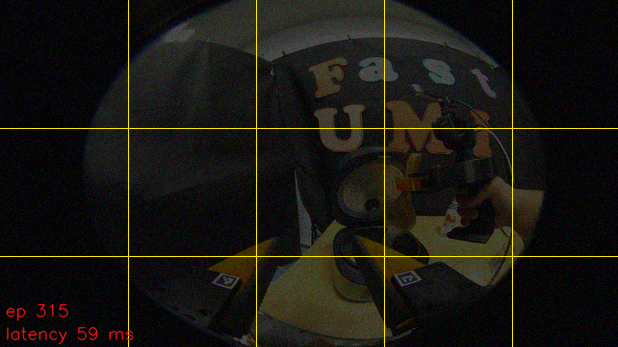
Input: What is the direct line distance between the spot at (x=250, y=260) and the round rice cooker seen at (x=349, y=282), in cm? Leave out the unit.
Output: 26.8
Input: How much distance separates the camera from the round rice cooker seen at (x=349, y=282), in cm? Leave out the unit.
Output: 24.1
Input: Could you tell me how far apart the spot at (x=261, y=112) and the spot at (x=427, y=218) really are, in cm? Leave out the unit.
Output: 122.2
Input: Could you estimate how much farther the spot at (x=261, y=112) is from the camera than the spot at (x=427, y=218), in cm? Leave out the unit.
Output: 22.8
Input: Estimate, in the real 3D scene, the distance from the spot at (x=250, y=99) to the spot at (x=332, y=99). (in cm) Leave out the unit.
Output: 51.3
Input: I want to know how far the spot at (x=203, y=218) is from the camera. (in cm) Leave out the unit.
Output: 53.0
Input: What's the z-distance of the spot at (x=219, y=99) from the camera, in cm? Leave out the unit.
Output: 59.9
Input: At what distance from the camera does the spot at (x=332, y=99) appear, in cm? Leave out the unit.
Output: 85.3
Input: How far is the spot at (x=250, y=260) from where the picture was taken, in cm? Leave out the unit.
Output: 9.1
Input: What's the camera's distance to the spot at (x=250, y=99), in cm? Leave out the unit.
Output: 79.0
